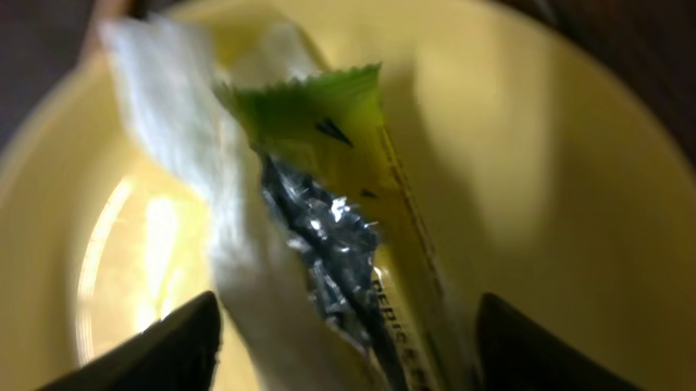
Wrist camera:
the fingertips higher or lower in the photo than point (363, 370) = Higher.
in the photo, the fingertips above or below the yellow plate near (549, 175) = Below.
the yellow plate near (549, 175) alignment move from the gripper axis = 57 millimeters to the right, 35 millimeters up.
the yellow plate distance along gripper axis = 20 millimeters.
